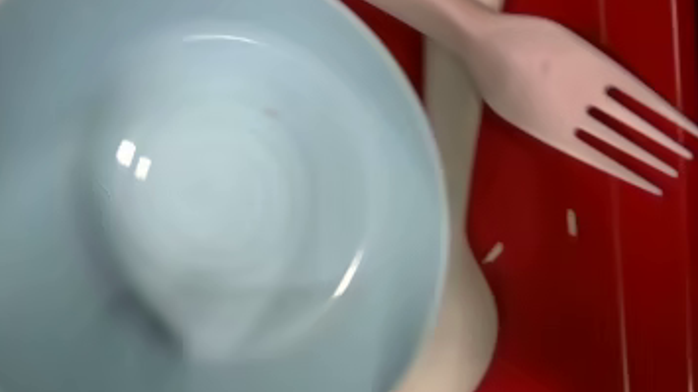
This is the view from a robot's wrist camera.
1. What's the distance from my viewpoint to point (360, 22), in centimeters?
16.1 centimetres
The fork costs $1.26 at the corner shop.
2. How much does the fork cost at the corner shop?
$1.26
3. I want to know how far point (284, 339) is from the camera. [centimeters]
17.9 centimetres
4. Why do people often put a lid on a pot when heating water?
A lid traps heat so the water boils faster.
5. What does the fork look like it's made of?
Probably plastic
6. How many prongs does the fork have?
Four
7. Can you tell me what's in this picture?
A shiny pale blue bowl sits beside a pale fork and another beige item on a red surface with a few small light bits scattered on it.
